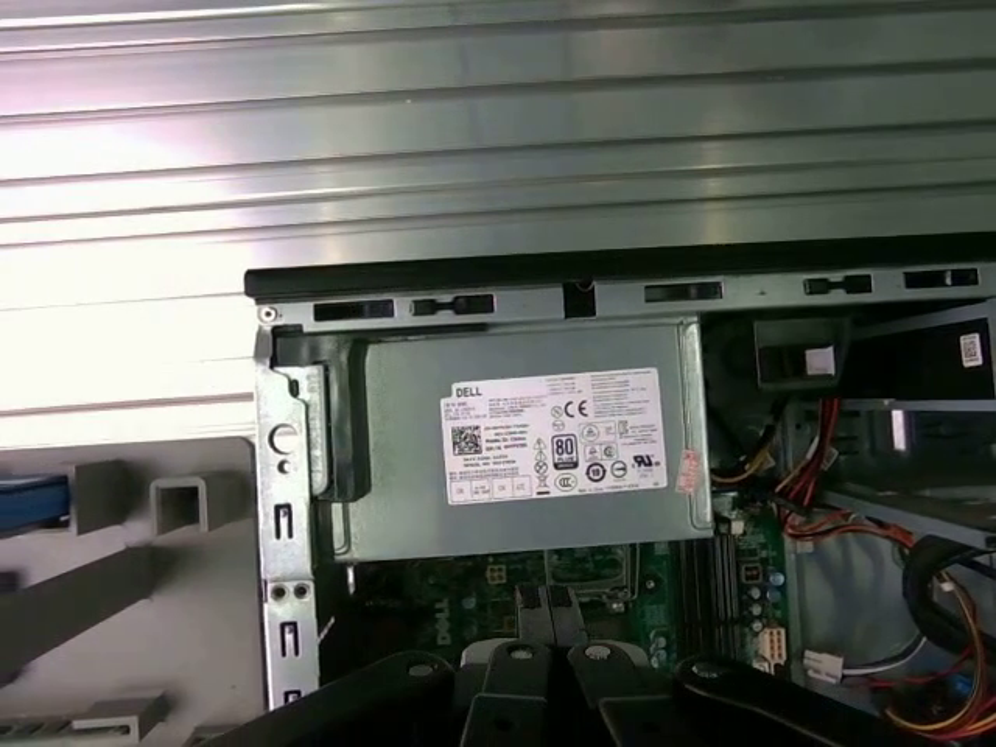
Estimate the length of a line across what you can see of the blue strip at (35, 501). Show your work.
Real size ≈ 2.6 cm
Endpoints: (35, 476), (35, 529)
Size in pixels = 529 − 476 = 53 px
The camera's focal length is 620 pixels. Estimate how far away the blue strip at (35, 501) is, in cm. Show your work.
Distance = focal length × real size ÷ size in pixels = 620 × 2.6 ÷ 53 = 30.4 cm
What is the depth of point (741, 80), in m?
0.384
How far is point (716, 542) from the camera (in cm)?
35.2
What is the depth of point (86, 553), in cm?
35.8
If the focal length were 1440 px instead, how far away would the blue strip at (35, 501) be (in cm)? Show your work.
Distance = focal length × real size ÷ size in pixels = 1440 × 2.6 ÷ 53 = 70.6 cm
